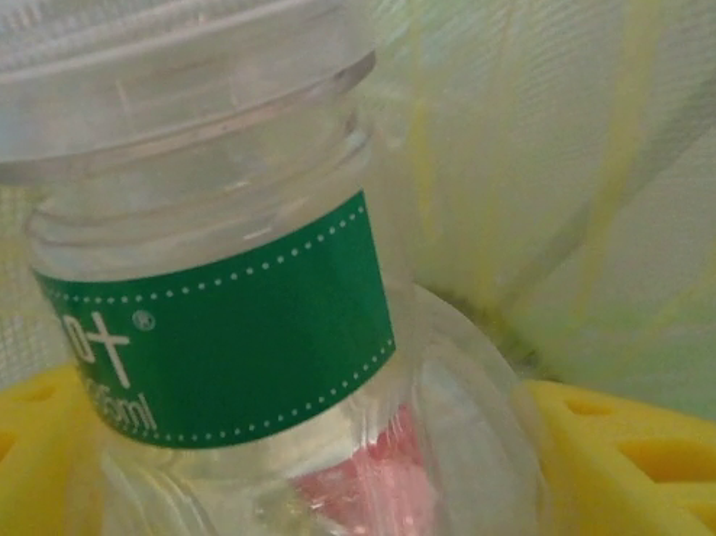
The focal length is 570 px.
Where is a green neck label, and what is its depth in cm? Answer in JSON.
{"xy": [219, 354], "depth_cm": 6.6}
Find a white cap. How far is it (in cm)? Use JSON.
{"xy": [152, 6], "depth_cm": 6.1}
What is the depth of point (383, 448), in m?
0.074
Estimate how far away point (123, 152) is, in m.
0.065
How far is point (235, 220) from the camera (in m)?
0.065
